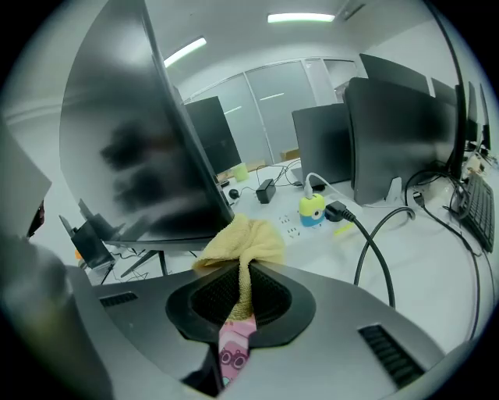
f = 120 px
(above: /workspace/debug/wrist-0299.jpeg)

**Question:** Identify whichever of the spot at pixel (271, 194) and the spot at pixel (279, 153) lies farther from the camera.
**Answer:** the spot at pixel (279, 153)

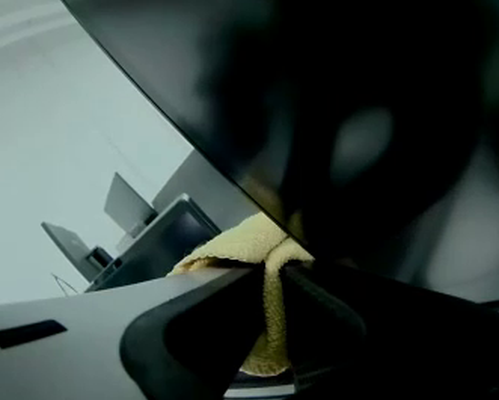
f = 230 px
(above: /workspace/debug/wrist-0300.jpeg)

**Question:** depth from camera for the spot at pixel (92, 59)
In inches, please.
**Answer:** 68.9in

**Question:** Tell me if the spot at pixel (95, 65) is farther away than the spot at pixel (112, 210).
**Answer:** yep

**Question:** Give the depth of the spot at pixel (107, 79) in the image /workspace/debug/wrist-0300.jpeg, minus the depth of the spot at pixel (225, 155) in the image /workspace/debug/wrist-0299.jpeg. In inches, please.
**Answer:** 48.3in

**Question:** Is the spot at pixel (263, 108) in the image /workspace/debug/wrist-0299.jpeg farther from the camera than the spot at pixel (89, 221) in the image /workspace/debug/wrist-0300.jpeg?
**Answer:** yep

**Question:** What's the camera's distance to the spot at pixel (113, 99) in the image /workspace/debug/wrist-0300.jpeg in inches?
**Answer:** 71.8in

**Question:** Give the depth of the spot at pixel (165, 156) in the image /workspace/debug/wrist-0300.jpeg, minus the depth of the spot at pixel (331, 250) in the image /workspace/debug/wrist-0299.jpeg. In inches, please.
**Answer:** 72.1in

